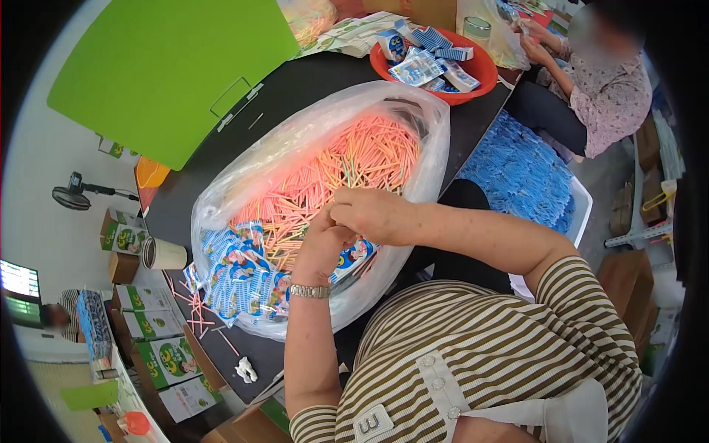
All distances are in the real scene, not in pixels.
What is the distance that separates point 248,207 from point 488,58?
0.663 meters

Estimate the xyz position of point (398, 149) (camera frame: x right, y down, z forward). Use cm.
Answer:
(10.5, -16.0, 42.8)

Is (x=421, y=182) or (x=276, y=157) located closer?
(x=421, y=182)

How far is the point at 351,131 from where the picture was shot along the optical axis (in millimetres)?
447

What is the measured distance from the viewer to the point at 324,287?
1.030 feet

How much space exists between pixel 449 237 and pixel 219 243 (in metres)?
0.457

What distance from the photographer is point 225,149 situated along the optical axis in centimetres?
57.4

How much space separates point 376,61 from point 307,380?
0.608 metres

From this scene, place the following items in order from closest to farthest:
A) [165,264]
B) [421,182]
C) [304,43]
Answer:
1. [421,182]
2. [165,264]
3. [304,43]

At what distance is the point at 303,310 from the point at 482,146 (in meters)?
0.637

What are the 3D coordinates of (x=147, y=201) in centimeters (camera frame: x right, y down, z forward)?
(-81.3, -11.0, 65.8)

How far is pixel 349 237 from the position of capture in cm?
33.6

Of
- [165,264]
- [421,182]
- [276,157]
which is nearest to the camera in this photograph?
[421,182]

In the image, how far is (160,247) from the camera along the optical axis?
0.434m

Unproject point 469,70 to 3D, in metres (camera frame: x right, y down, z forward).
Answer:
(0.299, -0.383, 0.387)

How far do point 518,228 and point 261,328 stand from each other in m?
0.496

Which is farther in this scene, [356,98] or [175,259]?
[175,259]

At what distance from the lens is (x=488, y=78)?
1.109 ft

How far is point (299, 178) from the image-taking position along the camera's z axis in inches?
17.94

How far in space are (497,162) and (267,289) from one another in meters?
0.682

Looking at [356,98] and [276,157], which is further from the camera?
[276,157]

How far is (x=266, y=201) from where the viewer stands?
1.559 ft

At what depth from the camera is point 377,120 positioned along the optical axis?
44.2cm
